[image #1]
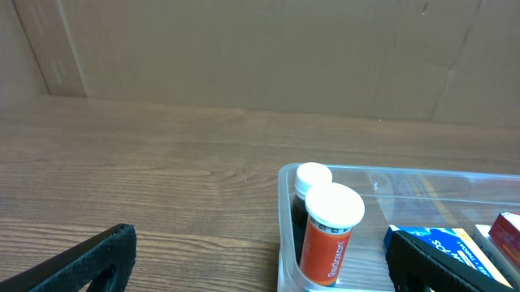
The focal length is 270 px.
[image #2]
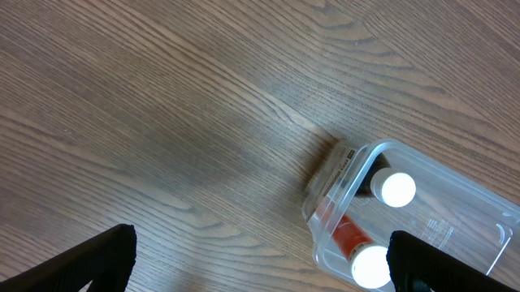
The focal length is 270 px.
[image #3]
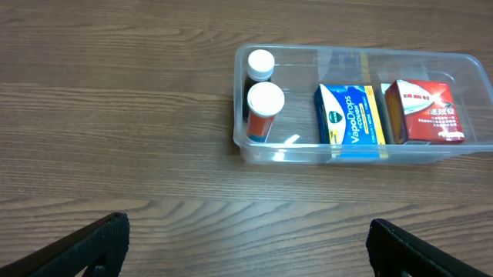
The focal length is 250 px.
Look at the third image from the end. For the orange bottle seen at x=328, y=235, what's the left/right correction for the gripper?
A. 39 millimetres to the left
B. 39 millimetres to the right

B. 39 millimetres to the right

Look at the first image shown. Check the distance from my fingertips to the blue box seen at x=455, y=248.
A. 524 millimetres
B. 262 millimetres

B. 262 millimetres

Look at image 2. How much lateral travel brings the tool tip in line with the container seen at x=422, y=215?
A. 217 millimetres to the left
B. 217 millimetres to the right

B. 217 millimetres to the right

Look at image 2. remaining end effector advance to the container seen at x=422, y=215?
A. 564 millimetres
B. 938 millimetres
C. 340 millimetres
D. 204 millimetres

D. 204 millimetres

